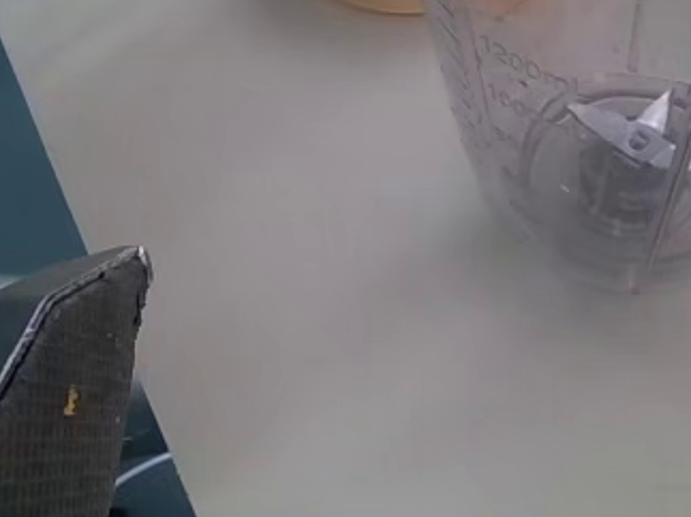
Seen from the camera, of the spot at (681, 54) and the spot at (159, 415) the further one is the spot at (159, 415).
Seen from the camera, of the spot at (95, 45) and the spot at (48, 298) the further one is the spot at (95, 45).
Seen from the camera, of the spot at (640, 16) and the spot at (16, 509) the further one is the spot at (640, 16).
